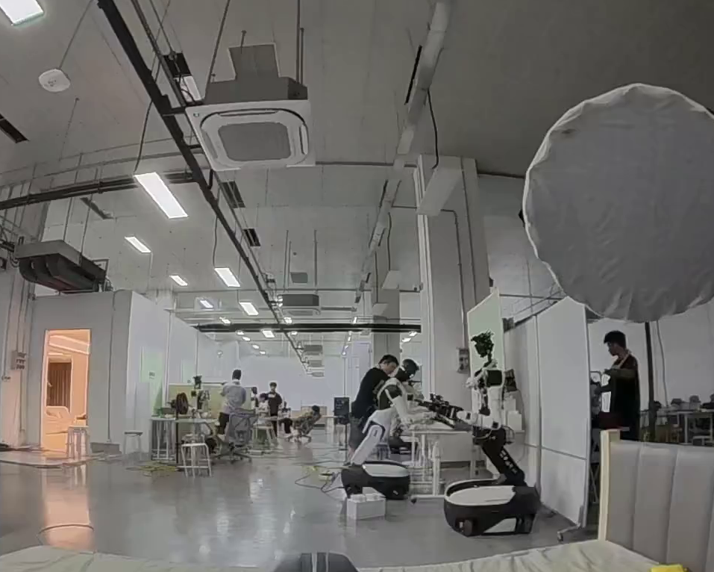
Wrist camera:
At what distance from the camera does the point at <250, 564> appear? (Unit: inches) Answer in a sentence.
Relative to the camera, the point at <250, 564> sits at a depth of 83.5 in.
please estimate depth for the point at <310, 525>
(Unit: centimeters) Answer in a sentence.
In this image, the depth of the point at <310, 525> is roughly 303.8 cm.
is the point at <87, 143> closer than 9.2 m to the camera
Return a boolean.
true
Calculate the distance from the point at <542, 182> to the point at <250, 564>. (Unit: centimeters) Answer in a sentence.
A straight line from the point at <542, 182> to the point at <250, 564> would be 250.8 cm long.
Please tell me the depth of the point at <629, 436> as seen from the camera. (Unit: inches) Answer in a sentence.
From the lens, the point at <629, 436> is about 138.0 in away.
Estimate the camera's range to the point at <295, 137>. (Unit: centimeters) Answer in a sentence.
Seen from the camera, the point at <295, 137> lies at a depth of 365.1 cm.
